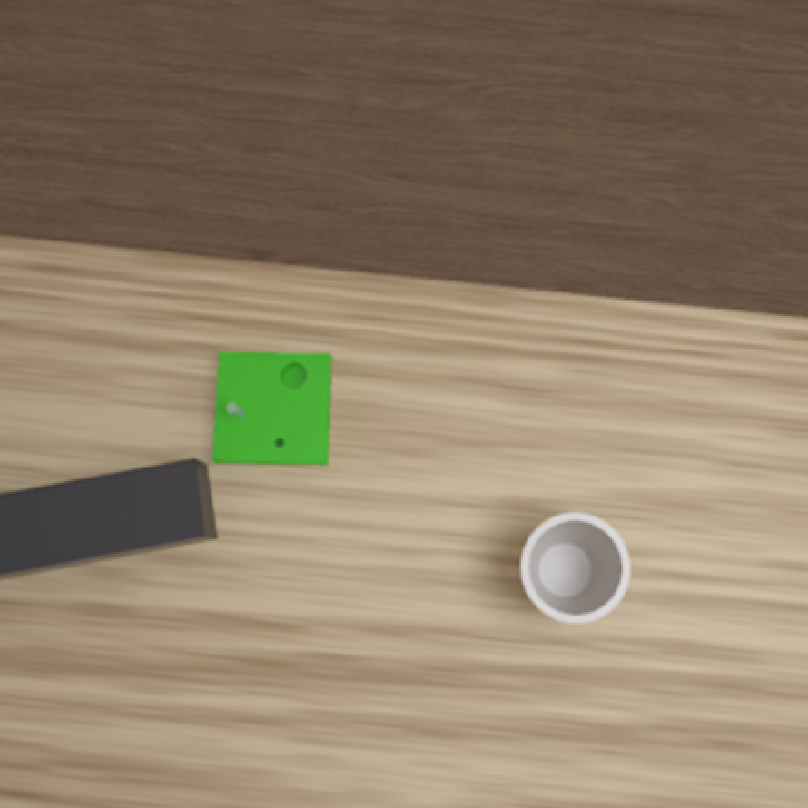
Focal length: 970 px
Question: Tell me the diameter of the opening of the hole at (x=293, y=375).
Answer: 1.5 centimetres.

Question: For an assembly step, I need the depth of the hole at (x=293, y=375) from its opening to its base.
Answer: 0.8 centimetres.

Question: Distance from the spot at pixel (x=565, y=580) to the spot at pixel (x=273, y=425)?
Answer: 18.3 centimetres.

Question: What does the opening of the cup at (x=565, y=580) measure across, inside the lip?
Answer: 4.6 centimetres.

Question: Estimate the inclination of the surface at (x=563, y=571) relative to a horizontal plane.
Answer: 0°.

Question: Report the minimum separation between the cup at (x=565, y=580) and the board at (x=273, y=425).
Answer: 12.1 centimetres.

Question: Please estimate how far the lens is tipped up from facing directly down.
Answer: 12°.

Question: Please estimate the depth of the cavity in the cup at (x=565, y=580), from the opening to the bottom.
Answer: 5.6 centimetres.

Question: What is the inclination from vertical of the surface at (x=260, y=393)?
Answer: 90°.

